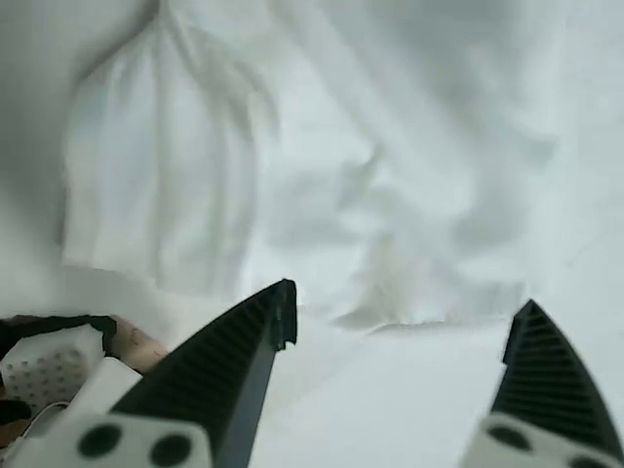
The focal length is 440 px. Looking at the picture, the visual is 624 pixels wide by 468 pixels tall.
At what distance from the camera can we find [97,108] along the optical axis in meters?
0.176

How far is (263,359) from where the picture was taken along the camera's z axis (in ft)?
0.358

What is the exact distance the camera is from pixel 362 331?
0.218 meters

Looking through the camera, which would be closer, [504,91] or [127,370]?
[504,91]

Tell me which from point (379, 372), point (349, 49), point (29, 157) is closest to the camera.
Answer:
point (349, 49)

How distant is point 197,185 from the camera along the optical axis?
188 millimetres

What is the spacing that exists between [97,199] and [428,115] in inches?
5.74

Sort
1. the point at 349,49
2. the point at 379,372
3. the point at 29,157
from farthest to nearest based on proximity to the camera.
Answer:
the point at 379,372, the point at 29,157, the point at 349,49

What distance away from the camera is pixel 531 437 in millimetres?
73

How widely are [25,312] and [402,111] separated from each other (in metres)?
0.217

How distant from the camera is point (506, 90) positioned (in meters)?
0.157

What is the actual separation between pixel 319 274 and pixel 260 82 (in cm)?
8.8

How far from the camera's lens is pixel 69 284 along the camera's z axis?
22.1cm

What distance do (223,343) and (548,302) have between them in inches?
6.19

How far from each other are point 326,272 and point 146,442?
136 millimetres

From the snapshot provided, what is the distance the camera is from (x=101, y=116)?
6.98 inches

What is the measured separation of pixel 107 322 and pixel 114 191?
0.252 ft

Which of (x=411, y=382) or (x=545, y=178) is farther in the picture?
(x=411, y=382)

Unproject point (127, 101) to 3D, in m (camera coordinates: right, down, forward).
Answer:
(-0.076, -0.052, 0.174)

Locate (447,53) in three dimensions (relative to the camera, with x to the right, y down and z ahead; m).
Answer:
(0.044, -0.063, 0.154)

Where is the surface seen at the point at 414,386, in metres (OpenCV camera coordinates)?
(0.049, 0.080, 0.232)

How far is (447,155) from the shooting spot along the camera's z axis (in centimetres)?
17.1
